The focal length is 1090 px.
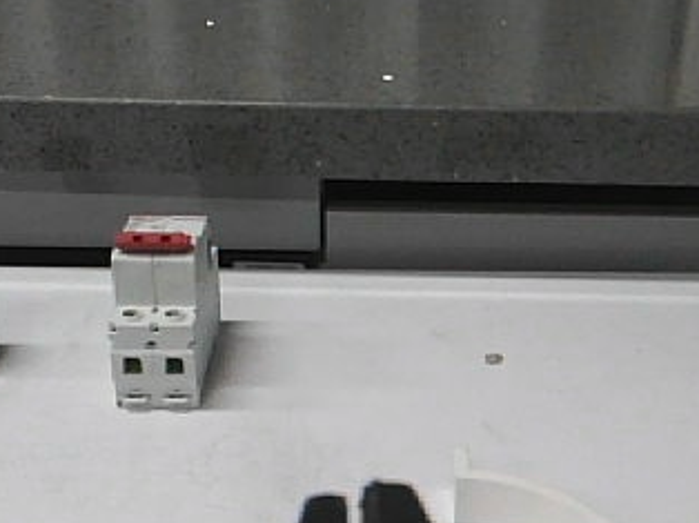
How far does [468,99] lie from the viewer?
552 millimetres

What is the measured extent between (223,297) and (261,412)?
4.35 inches

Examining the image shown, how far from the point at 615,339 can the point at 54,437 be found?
0.863 ft

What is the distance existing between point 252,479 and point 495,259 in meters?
0.22

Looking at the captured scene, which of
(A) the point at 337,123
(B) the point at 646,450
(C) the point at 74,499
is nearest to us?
(C) the point at 74,499

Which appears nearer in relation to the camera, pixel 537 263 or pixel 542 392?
pixel 542 392

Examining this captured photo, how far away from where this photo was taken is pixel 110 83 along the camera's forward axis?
572 millimetres

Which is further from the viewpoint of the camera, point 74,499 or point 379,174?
point 379,174

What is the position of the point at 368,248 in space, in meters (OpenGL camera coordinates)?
(0.010, 0.007, -0.596)

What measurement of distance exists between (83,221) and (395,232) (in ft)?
0.55

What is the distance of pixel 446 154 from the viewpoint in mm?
547

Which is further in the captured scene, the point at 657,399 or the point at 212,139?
the point at 212,139

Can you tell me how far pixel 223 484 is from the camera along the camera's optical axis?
42.7 centimetres

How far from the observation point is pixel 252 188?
58.0 cm

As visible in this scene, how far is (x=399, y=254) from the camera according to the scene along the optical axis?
597mm

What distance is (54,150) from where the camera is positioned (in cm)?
55.5

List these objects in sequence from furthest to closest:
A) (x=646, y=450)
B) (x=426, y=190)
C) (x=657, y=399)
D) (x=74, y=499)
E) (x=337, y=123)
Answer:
(x=426, y=190)
(x=337, y=123)
(x=657, y=399)
(x=646, y=450)
(x=74, y=499)

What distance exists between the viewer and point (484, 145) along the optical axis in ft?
1.78

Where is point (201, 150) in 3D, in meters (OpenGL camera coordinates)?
(-0.074, 0.056, -0.553)

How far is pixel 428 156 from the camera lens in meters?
0.55

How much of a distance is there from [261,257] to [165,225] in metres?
0.13

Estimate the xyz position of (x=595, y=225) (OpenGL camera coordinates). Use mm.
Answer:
(131, 19, -585)

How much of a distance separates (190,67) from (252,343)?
0.17 m
